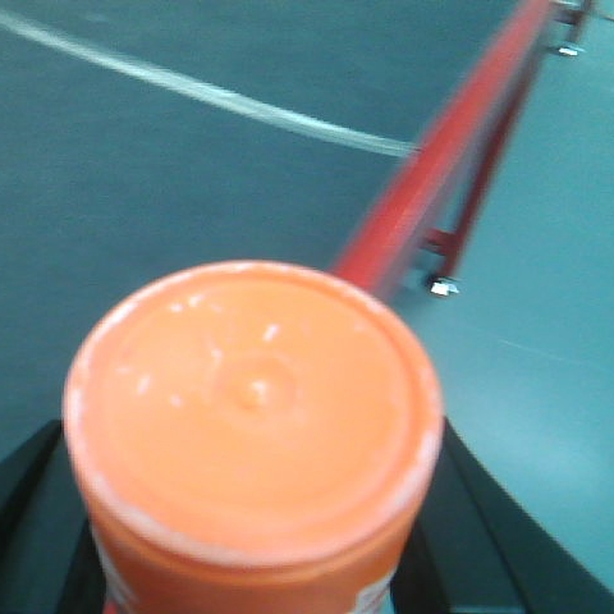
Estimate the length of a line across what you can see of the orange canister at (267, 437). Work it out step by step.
Physical size ≈ 4.8 cm
Opposite edges: (67, 437), (440, 437)
Size in pixels = 440 - 67 = 373 px
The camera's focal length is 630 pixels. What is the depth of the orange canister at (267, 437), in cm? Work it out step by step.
Depth = focal length · physical size / size in pixels = 630 · 4.8 / 373 = 8.1 cm
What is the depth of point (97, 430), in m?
0.081
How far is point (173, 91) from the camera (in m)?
0.707
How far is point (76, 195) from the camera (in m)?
0.568
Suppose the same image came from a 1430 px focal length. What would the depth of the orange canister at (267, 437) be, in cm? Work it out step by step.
Depth = focal length · physical size / size in pixels = 1430 · 4.8 / 373 = 18.4 cm
